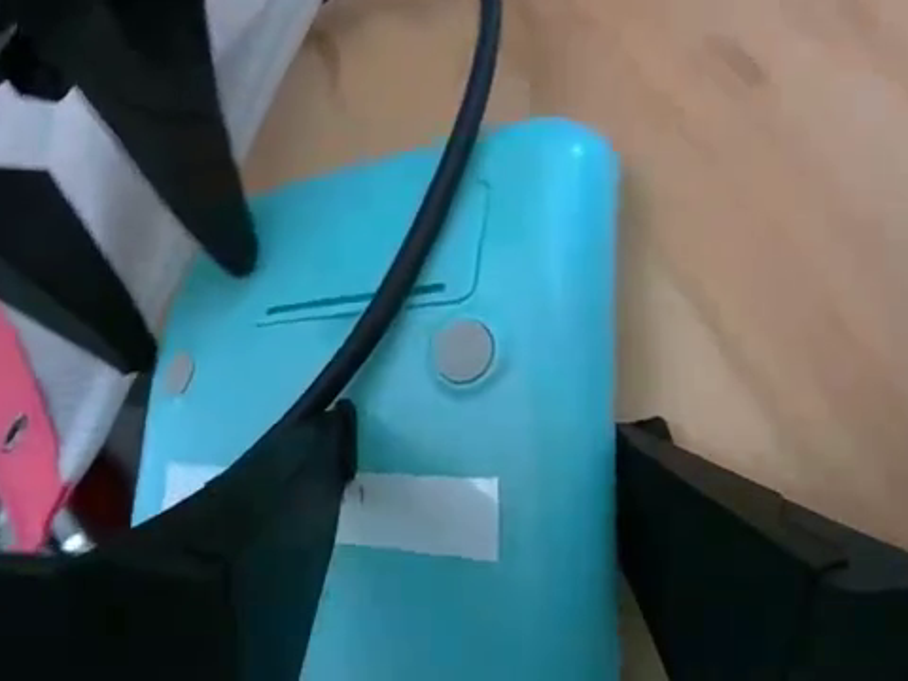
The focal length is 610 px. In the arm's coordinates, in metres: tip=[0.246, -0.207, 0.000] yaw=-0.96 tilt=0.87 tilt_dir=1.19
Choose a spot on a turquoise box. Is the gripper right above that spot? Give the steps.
Turquoise box: at (439, 436)
Going straight down, the gripper lands at: (462, 453)
Gap right in the image ≈ 0.004 m
Gap up in the image ≈ 0.001 m
Image right, in the arm's axes = (cos(yaw), sin(yaw)) = (cos(-0.96), sin(-0.96)) = (0.574, -0.819)
Image up, in the arm's axes = (-sin(yaw), cos(yaw)) = (0.819, 0.574)
Move = gap right * image right + gap up * image up = 0.004 * (0.574, -0.819) + 0.001 * (0.819, 0.574) = (0.003, -0.003) m
New position = tip + move = (0.246, -0.207) + (0.003, -0.003) = (0.249, -0.210) m
Distance to move = sqrt(0.003^2 + (-0.003)^2) = 0.004 m
Lined up (within 0.02 m)? 0.004 < 0.02, so yes
